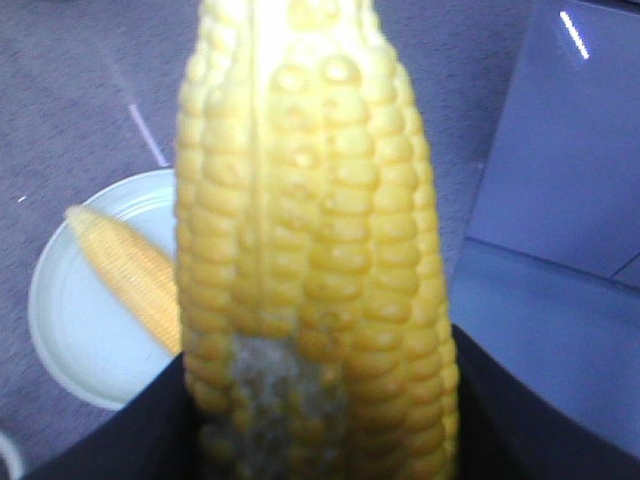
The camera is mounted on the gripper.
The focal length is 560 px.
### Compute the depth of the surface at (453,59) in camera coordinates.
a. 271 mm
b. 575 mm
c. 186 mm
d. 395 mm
b.

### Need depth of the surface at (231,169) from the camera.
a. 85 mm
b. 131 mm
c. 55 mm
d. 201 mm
a.

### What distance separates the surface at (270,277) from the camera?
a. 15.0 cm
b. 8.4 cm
b.

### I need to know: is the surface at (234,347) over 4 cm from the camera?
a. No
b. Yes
b.

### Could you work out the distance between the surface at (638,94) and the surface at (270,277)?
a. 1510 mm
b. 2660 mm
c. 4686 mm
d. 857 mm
d.

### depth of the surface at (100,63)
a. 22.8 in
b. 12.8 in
a.

